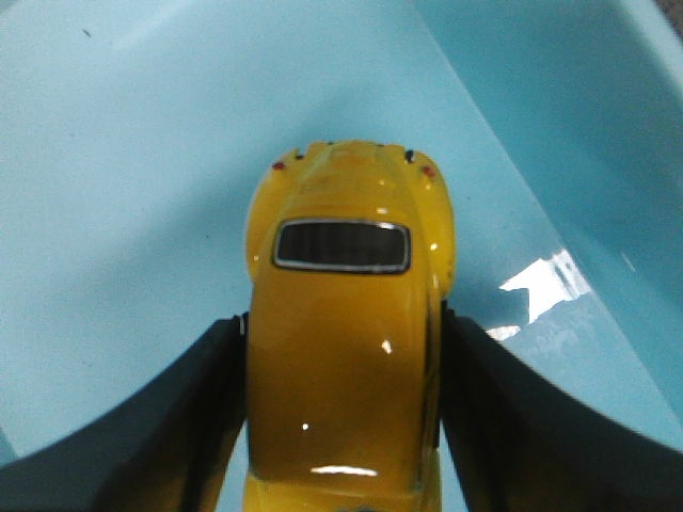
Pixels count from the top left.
Is the yellow beetle in excess of 7 cm from the lens? (Y/N) Y
Find the blue box and give the pixel. (128, 160)
